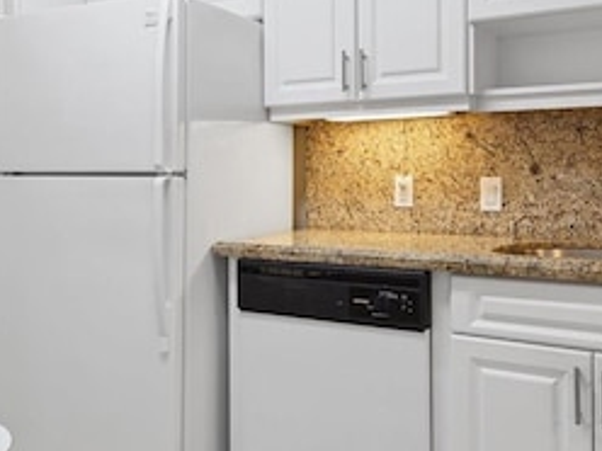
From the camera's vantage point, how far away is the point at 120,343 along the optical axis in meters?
2.45

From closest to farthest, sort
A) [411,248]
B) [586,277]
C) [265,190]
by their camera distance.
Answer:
[586,277] < [411,248] < [265,190]

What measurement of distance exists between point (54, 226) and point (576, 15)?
186 centimetres

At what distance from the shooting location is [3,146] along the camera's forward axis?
2.64 metres

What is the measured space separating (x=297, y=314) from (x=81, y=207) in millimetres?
822

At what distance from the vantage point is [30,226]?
2600 mm

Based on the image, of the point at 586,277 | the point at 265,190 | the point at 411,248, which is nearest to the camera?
the point at 586,277

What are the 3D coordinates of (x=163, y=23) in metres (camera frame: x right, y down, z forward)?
(-0.44, -0.65, 2.27)

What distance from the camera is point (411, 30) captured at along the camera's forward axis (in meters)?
2.43

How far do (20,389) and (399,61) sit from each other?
1.79m

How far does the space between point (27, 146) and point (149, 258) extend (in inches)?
26.3

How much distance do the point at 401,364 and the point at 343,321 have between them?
22cm

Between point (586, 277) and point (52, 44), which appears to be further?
point (52, 44)

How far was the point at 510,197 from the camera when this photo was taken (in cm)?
264

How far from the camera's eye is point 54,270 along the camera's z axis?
2556mm

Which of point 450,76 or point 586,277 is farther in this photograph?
point 450,76

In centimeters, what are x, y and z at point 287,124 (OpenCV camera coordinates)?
(-6, -41, 294)

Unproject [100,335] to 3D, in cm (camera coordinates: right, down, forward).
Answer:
(-68, 37, 249)

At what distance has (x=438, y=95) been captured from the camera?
7.93 ft

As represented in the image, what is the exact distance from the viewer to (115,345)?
8.07 feet

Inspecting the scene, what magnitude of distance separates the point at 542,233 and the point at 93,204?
1.54 m

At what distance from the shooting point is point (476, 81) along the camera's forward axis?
2399 millimetres

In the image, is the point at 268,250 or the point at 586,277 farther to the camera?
the point at 268,250
